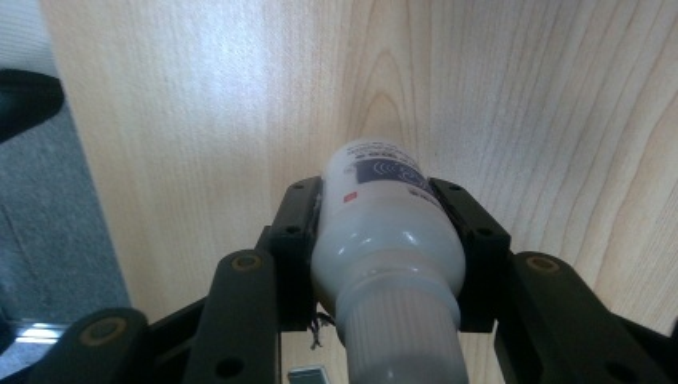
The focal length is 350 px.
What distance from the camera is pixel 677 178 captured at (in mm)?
149

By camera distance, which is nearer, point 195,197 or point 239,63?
point 239,63

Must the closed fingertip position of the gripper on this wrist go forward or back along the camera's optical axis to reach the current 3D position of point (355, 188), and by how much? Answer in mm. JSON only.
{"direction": "back", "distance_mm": 30}

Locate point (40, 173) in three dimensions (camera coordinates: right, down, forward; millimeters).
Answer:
(-679, -44, 787)

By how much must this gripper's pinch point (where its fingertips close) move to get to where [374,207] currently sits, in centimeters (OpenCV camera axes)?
(-0.1, -0.5, -3.9)

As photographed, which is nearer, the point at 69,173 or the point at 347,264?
the point at 347,264

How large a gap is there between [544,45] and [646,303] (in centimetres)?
15.1

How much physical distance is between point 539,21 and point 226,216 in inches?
5.81

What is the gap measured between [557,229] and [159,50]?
7.32 inches

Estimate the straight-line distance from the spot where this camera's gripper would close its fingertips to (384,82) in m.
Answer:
0.055

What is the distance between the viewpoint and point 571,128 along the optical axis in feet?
0.460

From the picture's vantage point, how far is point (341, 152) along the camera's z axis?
10.7 cm

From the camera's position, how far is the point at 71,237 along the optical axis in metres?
0.864

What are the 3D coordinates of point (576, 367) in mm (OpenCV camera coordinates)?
(34, 25, 48)

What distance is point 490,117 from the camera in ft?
0.455

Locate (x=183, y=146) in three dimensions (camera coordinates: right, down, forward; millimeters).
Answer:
(-65, -19, 145)

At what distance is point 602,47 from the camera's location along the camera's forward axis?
0.127 metres

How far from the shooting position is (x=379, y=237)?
0.229 feet

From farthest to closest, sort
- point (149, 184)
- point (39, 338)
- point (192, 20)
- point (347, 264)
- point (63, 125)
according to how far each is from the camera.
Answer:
point (39, 338) > point (63, 125) > point (149, 184) > point (192, 20) > point (347, 264)

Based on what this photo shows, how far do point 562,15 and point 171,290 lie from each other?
20.9cm

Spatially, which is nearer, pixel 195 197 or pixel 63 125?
pixel 195 197

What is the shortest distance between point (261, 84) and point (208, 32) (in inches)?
0.99

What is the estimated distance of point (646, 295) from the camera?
17.8 cm

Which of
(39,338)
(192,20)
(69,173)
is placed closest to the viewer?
(192,20)

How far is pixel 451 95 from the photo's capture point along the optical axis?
0.135m

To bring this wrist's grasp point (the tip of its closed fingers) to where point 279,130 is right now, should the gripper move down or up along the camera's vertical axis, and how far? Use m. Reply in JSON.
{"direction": "up", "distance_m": 0.034}

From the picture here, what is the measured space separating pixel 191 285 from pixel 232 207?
0.054 meters
